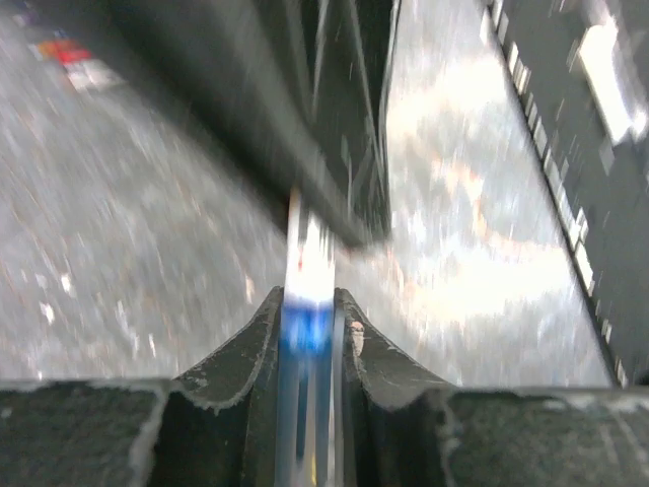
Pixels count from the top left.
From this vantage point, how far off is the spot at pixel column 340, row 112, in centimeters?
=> 11.1 centimeters
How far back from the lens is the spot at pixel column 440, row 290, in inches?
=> 11.7 inches
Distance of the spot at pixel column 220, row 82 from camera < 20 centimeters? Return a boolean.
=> true
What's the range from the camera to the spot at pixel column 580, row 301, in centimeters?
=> 29.7 centimeters
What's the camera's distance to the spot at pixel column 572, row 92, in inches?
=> 11.6 inches
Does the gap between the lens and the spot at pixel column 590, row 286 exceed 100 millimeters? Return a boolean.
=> true
